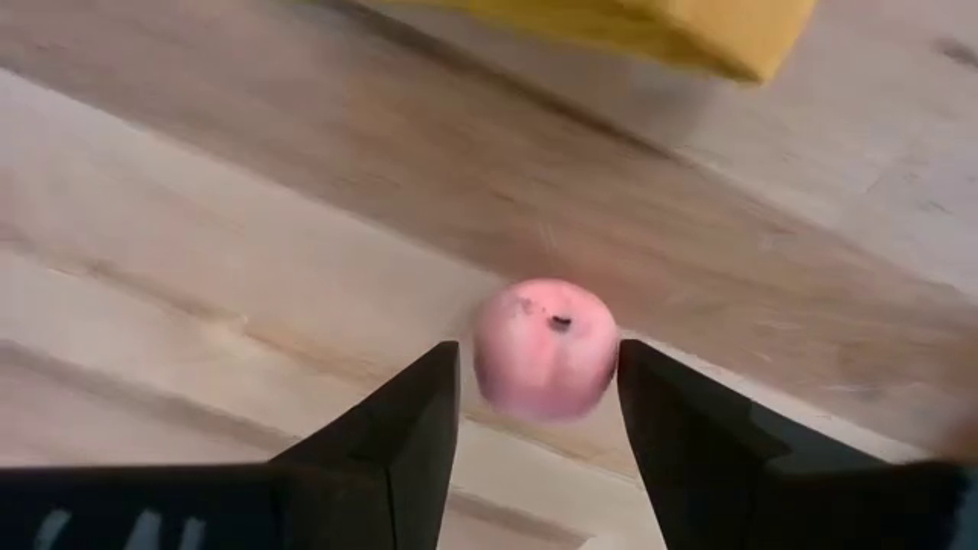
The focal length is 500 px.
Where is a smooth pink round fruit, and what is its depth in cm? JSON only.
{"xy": [546, 350], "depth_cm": 9.5}
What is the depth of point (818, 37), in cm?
8.5
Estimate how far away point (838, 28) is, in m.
0.084
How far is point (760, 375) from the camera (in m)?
0.127
